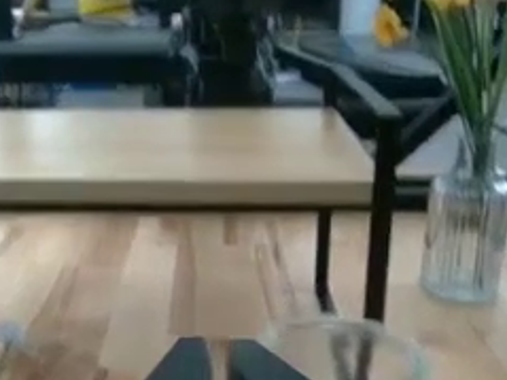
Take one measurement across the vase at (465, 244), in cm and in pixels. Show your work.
Actual size ≈ 11.1 cm
Endpoints: (459, 302), (475, 161)
Size in the image = √((475 - 459)² + (302 - 161)²) = 142 px
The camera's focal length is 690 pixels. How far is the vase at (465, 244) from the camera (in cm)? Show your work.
Depth = focal length · actual size / size in the image = 690 · 11.1 / 142 = 53.9 cm
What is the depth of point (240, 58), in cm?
68.0
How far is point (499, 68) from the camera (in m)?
0.499
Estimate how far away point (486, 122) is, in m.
0.506
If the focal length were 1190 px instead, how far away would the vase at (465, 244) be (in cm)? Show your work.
Depth = focal length · actual size / size in the image = 1190 · 11.1 / 142 = 93.0 cm
